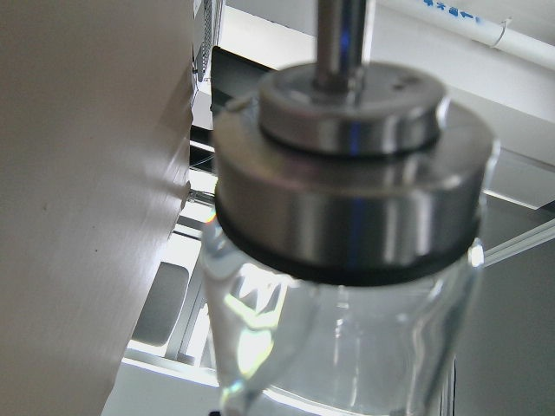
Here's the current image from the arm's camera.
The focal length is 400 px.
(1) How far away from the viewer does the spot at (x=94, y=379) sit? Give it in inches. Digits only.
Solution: 31.3
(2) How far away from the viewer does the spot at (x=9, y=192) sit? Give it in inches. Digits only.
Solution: 12.5
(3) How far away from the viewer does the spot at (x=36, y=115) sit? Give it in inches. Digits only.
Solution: 12.6
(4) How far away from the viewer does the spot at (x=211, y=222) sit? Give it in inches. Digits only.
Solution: 17.3
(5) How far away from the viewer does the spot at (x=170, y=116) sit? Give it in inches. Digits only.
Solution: 29.4
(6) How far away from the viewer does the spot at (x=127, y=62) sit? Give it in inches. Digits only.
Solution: 18.5
